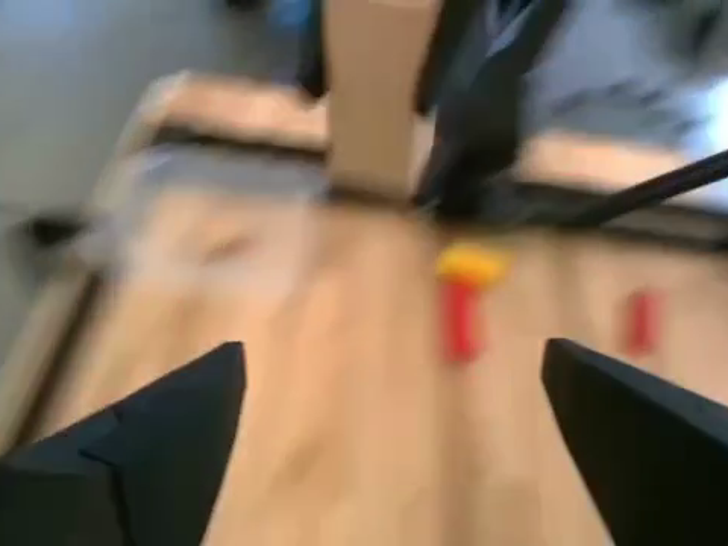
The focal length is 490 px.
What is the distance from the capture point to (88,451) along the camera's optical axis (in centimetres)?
6.0

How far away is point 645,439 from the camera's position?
7.6 cm

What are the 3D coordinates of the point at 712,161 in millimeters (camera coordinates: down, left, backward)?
(-115, -359, -515)

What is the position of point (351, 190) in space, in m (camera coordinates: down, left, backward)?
(-0.097, 0.016, -0.580)

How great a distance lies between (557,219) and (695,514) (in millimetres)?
565

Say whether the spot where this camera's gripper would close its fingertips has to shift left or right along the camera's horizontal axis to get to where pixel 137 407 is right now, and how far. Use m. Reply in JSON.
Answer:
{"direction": "left", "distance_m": 0.041}

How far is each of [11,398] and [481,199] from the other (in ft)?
1.602

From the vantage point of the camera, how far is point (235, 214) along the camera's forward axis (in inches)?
20.90

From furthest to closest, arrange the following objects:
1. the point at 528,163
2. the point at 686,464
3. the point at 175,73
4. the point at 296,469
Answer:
the point at 175,73 → the point at 528,163 → the point at 296,469 → the point at 686,464

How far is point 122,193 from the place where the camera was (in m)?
0.456

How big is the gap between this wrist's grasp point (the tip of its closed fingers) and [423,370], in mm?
362

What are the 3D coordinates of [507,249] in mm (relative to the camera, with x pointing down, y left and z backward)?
(-27, -162, -564)

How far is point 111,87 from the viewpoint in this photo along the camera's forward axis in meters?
1.944

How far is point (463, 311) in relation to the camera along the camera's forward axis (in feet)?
1.604

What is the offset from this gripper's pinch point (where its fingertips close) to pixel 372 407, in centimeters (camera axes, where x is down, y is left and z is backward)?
(9.8, 0.0, -32.3)

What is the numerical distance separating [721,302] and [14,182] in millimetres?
1906

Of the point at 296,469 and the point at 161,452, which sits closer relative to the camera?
the point at 161,452

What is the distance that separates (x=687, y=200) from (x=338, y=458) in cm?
55.0

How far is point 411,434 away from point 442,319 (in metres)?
0.123

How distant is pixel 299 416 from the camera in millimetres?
417

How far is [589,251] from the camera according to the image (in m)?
0.582

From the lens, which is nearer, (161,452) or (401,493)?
(161,452)

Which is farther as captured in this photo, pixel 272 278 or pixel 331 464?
pixel 272 278

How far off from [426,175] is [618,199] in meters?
0.219

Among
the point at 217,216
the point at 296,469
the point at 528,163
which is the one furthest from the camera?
the point at 528,163

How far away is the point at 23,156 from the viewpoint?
166.3 cm

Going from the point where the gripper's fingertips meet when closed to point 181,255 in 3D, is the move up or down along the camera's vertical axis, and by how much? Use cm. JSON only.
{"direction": "up", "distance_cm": 3.8}
